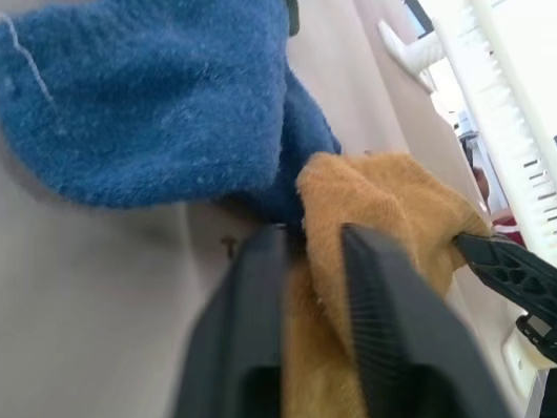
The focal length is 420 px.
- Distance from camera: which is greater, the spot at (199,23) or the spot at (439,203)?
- the spot at (439,203)
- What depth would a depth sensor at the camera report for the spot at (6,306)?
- 7.5cm
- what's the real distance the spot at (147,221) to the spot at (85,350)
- 3.9cm
